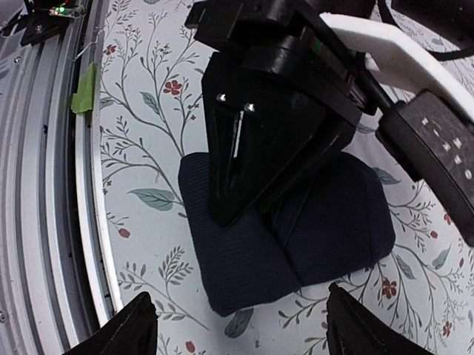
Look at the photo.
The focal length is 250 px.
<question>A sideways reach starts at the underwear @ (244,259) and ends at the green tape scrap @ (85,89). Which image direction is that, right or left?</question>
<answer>left</answer>
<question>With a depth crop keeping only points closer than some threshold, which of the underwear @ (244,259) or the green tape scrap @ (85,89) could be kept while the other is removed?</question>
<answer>the underwear</answer>
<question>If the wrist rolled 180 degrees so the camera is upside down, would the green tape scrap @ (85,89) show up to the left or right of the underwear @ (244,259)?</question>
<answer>right</answer>
